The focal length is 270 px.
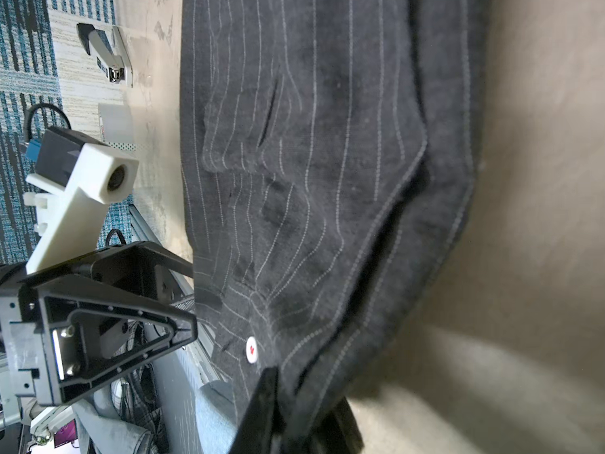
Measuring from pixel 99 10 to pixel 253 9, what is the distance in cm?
66.1

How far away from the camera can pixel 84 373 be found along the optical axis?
149 mm

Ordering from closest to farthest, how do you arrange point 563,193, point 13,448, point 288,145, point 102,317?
point 563,193 → point 288,145 → point 102,317 → point 13,448

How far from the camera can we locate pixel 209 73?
0.159 metres

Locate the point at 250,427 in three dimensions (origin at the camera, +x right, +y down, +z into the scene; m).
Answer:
(-0.013, 0.045, 0.065)

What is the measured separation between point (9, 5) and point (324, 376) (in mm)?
766

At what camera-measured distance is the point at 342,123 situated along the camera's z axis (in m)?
0.082

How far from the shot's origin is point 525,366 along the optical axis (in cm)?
7.3

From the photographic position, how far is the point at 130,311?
153 millimetres

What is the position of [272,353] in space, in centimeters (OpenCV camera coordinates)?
(-1.1, 4.4, 10.1)

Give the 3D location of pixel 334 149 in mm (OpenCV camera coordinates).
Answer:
(10, -22, 84)

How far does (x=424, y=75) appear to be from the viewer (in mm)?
66

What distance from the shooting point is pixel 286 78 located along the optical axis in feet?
0.325

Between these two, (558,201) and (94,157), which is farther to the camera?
(94,157)

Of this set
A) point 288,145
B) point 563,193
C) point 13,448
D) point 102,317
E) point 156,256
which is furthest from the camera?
point 13,448

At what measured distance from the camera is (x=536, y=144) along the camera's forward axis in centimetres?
6.3

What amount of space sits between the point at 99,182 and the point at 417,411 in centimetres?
20.2

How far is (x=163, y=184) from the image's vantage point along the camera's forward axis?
0.357m

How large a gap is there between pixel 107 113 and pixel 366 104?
1.818 ft

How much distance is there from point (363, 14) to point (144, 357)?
0.621 feet

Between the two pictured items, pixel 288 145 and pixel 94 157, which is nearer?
pixel 288 145

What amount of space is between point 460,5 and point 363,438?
0.148 meters

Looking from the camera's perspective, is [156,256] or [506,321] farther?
[156,256]
